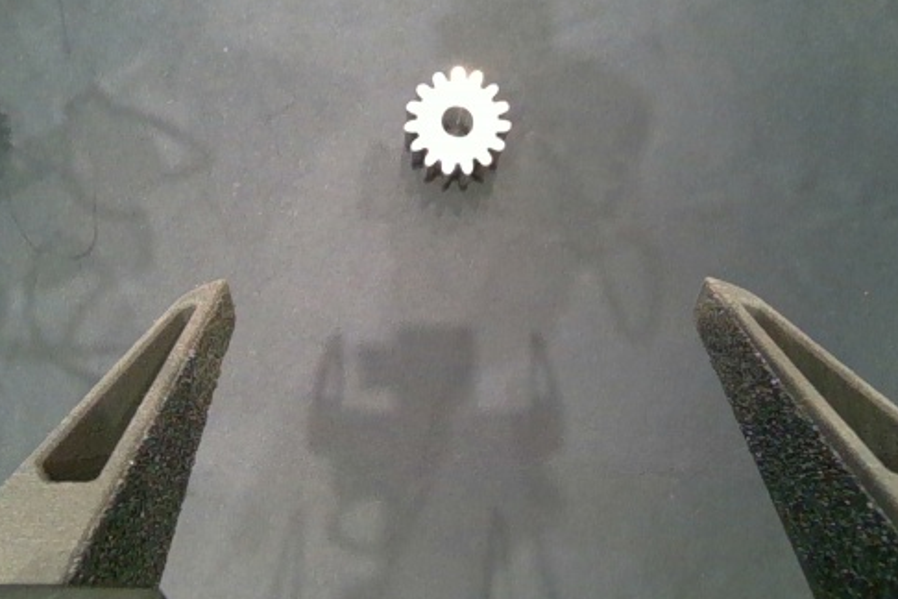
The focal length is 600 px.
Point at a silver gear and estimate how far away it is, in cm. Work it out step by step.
Location: (457, 124)
Opposite edges: (421, 85), (493, 157)
Size in pixels = √((493 − 421)² + (157 − 85)²) = 102 px
Physical size ≈ 4.8 cm
Distance = focal length × physical size ÷ size in pixels = 600 × 4.8 ÷ 102 = 28.2 cm
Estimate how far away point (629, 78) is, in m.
0.312
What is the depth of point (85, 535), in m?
0.069
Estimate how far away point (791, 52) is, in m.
0.312
